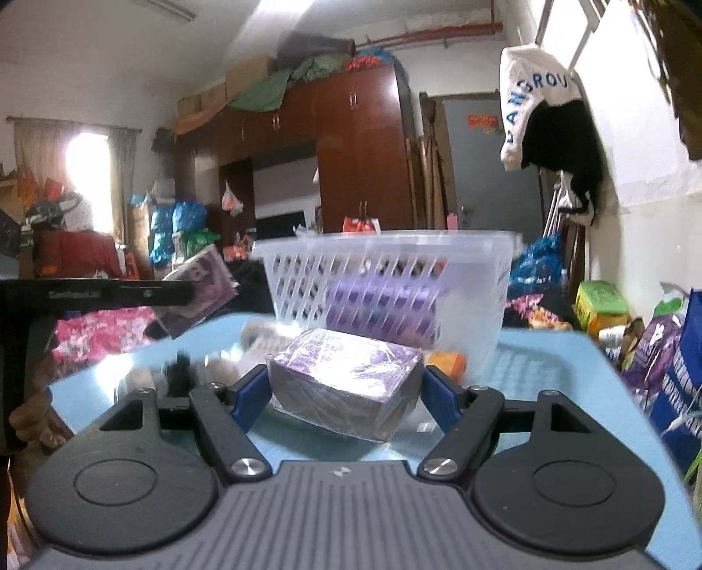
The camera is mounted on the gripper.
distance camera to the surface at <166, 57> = 2.56 m.
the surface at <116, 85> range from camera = 2.59 m.
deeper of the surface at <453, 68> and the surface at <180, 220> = The surface at <180, 220>.
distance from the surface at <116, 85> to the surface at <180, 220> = 2.13 m.
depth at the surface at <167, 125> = 3.42 m.
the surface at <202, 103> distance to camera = 3.08 m.
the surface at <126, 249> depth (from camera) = 3.04 m.
